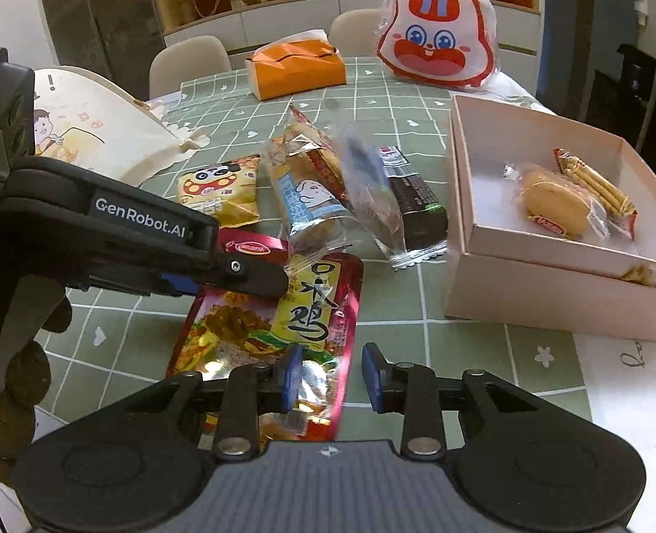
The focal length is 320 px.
Say whether point (520, 384) sits closer to the lens than point (427, 243) does. Write 1 for yes and 0 for no.
Answer:
1
Let me know the depth of point (444, 347). Use cm.
Answer:
16.6
Estimate depth: point (398, 8). Use cm.
Answer:
40.3
How far away from the viewer does point (182, 394) sit (cm)?
Answer:
7.3
So how far away from us is point (511, 301) in this picture (cm)?
Answer:
15.5
What distance is point (288, 309) from the camera at (cm)?
Answer:
17.9
